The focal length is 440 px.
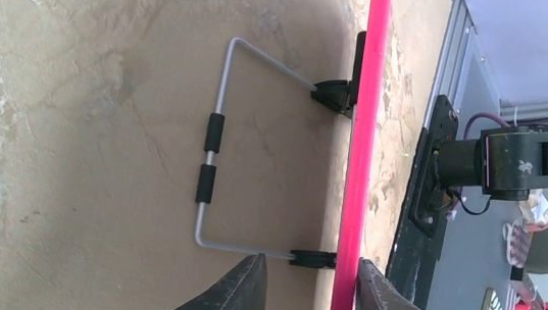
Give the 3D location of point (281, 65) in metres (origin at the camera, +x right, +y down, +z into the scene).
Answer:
(0.007, -0.073, 0.371)

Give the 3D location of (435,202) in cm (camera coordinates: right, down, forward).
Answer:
(21.5, 6.3, 55.9)

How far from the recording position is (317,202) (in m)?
0.401

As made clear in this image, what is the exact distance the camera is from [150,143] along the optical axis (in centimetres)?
28.2

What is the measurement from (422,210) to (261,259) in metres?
0.447

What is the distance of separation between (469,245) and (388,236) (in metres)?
0.270

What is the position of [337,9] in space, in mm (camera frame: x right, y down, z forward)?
(64, -143, 442)

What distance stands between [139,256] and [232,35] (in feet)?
0.559

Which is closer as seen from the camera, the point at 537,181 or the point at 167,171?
the point at 167,171

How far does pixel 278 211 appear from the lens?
14.23 inches

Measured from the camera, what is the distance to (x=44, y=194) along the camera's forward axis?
0.237m

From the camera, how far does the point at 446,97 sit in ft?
2.006

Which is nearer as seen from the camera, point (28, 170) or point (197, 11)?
point (28, 170)

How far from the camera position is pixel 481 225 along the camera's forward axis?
726mm

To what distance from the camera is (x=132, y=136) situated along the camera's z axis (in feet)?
0.898

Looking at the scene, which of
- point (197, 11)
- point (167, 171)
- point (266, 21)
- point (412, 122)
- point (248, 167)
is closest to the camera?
point (167, 171)

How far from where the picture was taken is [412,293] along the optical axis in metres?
0.521

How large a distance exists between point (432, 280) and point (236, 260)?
0.353 metres

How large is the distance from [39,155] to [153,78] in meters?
0.082

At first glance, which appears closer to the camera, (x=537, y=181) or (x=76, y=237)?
(x=76, y=237)

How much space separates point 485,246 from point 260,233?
0.568 meters

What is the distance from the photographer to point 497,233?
31.56 inches

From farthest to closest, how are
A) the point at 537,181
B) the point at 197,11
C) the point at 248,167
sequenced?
the point at 537,181 > the point at 248,167 > the point at 197,11
